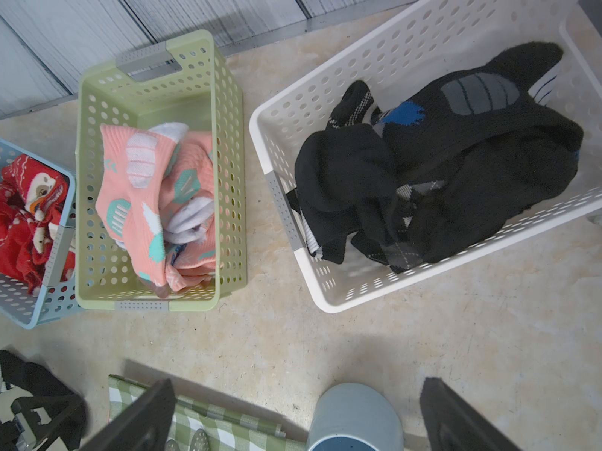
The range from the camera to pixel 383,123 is 25.4 centimeters.
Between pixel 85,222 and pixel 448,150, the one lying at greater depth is pixel 85,222.
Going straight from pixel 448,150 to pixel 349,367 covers 24.1 centimeters.
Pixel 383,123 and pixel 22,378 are 67.4 centimeters apart.
